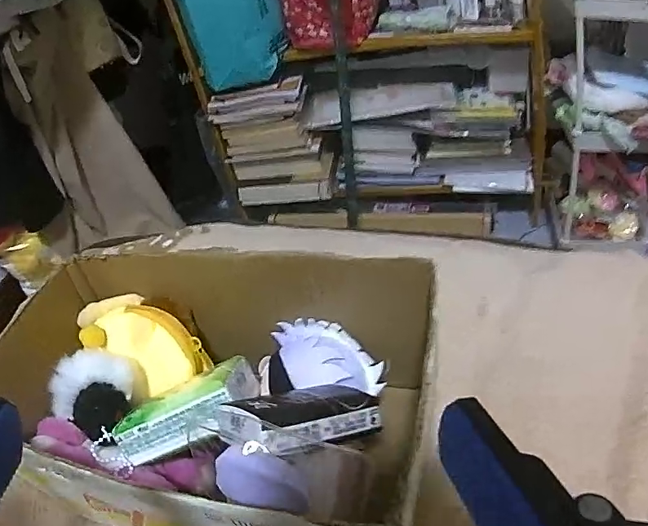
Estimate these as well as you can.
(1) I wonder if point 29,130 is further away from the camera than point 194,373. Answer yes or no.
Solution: Yes
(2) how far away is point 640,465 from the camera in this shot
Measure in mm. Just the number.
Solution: 248
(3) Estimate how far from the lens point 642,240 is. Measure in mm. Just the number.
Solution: 877
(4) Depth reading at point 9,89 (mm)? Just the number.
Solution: 787
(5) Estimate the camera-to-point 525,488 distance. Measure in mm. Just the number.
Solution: 77
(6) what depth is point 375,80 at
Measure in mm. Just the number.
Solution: 974
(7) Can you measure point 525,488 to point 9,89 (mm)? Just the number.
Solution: 1020
